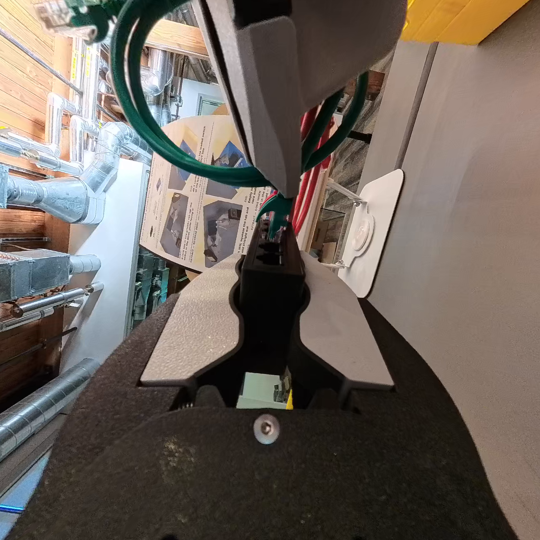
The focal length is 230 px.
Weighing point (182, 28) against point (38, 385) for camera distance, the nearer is point (182, 28).
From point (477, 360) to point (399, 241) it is nineteen centimetres.
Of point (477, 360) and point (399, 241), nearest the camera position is point (477, 360).
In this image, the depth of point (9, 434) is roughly one hundred ninety-three centimetres.
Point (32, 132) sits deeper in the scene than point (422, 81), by one hundred ninety-seven centimetres.
